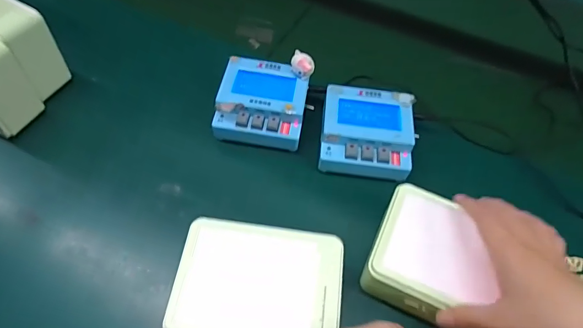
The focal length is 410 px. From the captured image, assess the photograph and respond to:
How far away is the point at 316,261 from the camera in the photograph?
357 millimetres

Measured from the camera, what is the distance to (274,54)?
0.602 m

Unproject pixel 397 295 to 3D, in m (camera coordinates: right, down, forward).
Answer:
(0.096, 0.120, 0.370)

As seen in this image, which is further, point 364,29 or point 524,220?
point 364,29

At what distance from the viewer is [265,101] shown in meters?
0.468

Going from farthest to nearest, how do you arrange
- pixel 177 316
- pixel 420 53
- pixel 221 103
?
pixel 420 53
pixel 221 103
pixel 177 316

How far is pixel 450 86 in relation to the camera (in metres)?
0.580

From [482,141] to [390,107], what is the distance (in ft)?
0.441

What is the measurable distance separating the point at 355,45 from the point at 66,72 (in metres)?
0.408

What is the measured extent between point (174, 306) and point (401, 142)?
0.281 m

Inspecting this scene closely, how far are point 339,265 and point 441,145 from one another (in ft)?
0.829

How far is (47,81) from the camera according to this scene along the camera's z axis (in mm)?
490

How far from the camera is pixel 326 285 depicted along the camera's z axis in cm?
34.5

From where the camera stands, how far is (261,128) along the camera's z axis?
0.466 m

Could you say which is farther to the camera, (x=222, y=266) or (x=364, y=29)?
(x=364, y=29)

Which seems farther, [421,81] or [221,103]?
[421,81]

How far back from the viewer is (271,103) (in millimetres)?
468

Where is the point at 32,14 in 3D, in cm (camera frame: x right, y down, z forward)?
(-28.5, -16.6, 44.9)

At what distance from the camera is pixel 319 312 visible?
0.333m

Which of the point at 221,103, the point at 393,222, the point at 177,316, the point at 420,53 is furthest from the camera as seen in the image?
the point at 420,53

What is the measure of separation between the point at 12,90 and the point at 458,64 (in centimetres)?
61.4

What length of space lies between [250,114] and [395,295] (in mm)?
246

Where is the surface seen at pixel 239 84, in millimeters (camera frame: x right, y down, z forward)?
(-62, -94, 482)
